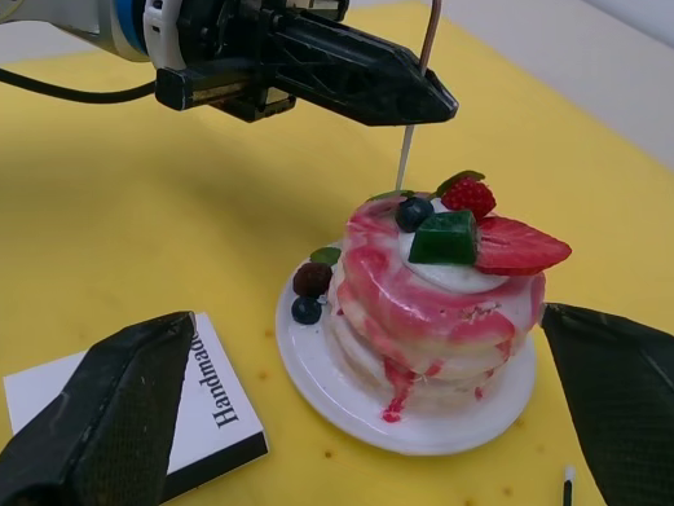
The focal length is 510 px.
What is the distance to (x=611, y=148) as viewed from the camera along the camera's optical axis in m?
0.40

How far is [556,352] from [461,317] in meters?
0.08

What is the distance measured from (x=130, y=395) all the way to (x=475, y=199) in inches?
6.08

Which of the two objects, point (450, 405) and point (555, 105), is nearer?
point (450, 405)

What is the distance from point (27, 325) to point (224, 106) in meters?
0.14

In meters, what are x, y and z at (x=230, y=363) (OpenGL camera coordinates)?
(-0.048, -0.050, -0.229)

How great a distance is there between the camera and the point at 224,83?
0.19 metres

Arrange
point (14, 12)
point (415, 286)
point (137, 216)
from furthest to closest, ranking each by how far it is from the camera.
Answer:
1. point (137, 216)
2. point (14, 12)
3. point (415, 286)

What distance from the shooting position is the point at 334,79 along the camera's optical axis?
0.19 meters

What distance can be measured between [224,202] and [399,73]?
0.15 m

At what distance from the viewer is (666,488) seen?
0.07 m

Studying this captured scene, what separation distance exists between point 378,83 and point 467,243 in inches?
2.68

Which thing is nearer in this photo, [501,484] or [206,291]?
[501,484]

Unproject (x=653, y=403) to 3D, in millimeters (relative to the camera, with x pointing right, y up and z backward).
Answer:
(44, -21, -70)

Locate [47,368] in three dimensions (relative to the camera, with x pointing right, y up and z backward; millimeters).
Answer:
(-120, -48, -205)

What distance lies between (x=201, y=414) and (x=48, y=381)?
64 mm

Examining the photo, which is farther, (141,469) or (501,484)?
(501,484)

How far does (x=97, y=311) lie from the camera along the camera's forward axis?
0.24 meters

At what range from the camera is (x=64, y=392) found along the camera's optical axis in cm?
6.7

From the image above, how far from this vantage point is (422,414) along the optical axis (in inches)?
8.10

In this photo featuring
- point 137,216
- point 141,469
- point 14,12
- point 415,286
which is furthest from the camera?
point 137,216

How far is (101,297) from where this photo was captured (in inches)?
9.57

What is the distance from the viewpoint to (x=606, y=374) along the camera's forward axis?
0.08 metres
